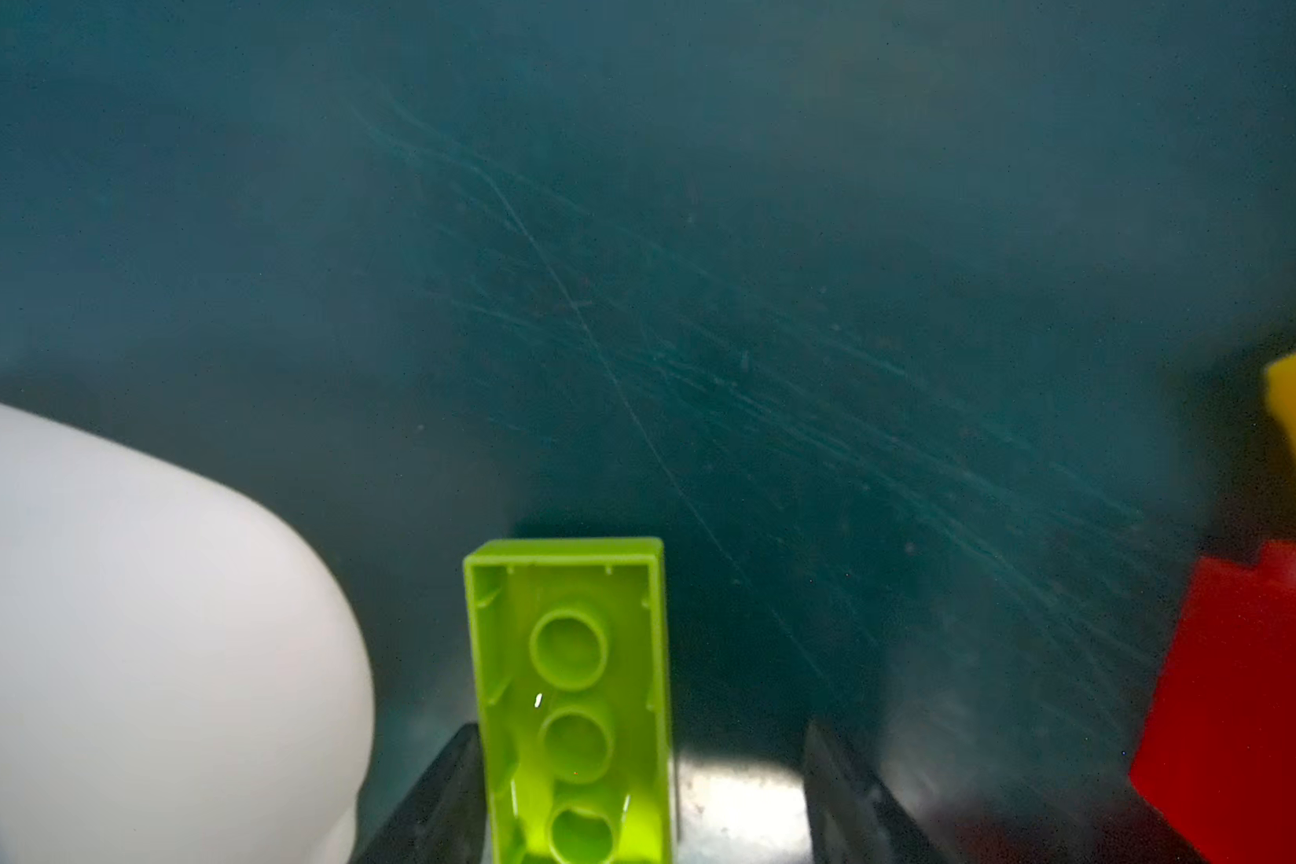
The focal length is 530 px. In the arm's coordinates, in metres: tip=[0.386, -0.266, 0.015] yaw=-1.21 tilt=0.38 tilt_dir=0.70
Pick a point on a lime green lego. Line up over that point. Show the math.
Lime green lego: pixel (573, 697)
Where the gripper would land: (641, 733)
Gap right in the image ~ -0.009 m
Gap up in the image ~ 0.013 m
Image right, in the arm's axes = (cos(yaw), sin(yaw)) = (cos(-1.21), sin(-1.21)) = (0.353, -0.936)
Image up, in the arm's axes = (-sin(yaw), cos(yaw)) = (0.936, 0.353)
Move = gap right * image right + gap up * image up = -0.009 * (0.353, -0.936) + 0.013 * (0.936, 0.353) = (0.009, 0.013) m
Target = tip + move = (0.386, -0.266) + (0.009, 0.013) = (0.395, -0.253) m
Distance to move = sqrt(0.009**2 + 0.013**2) = 0.016 m
Lined up before the move (within 0.02 m)? 0.016 < 0.02, so yes
